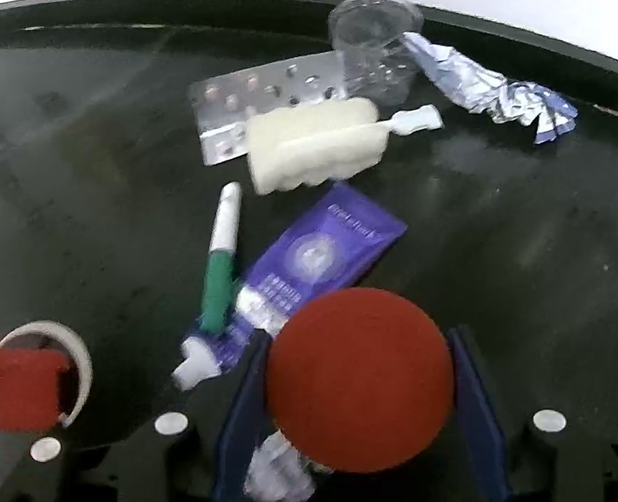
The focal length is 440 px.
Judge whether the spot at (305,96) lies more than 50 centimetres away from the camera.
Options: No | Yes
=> No
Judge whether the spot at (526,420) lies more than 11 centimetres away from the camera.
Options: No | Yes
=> No
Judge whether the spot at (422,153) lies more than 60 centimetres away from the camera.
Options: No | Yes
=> No
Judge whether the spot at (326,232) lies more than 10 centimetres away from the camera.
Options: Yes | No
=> Yes
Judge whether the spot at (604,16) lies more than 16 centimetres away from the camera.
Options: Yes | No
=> Yes
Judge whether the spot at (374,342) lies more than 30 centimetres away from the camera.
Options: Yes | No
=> No
